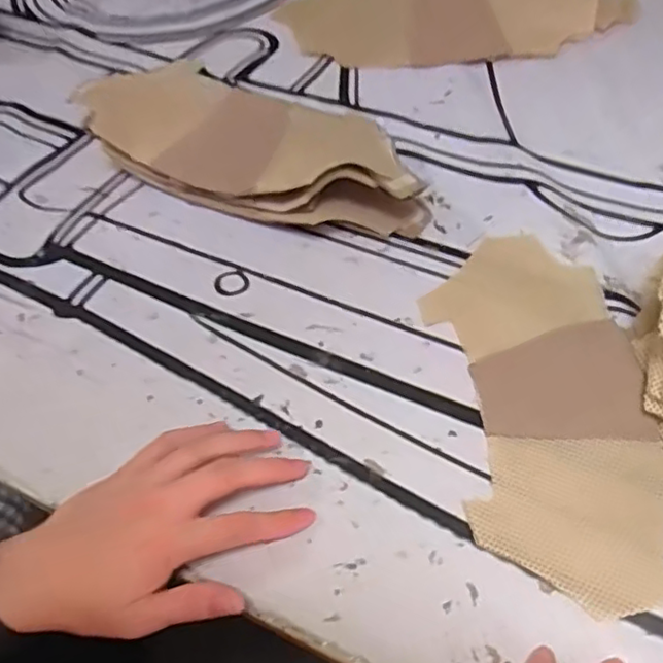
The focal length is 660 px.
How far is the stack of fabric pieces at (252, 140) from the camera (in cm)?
63.9
